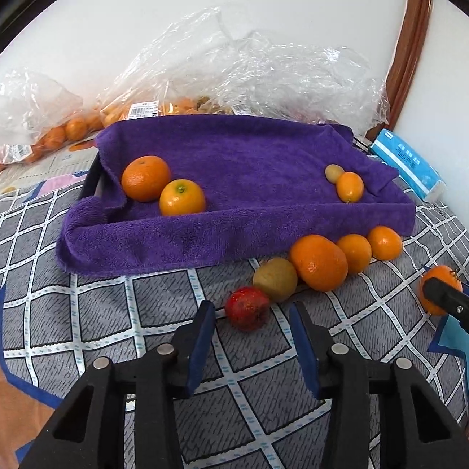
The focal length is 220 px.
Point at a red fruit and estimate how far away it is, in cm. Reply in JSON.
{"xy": [248, 313], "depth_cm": 11.0}
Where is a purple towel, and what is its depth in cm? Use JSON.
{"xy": [241, 162], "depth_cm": 23.5}
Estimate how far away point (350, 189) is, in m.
0.210
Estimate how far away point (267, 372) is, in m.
0.105
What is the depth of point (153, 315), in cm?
11.2
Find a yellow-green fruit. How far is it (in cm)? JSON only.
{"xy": [276, 279], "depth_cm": 12.4}
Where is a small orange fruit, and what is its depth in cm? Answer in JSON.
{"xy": [350, 187], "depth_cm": 21.0}
